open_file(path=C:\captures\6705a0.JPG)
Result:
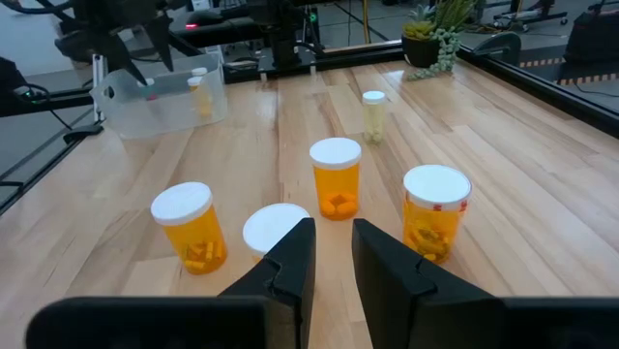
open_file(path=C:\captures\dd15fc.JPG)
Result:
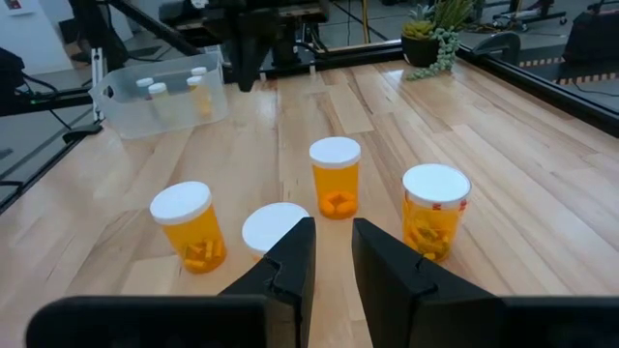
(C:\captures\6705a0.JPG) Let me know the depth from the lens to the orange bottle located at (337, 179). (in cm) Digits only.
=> 27.1
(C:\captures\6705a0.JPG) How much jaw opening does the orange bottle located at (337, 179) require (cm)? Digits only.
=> 3.9
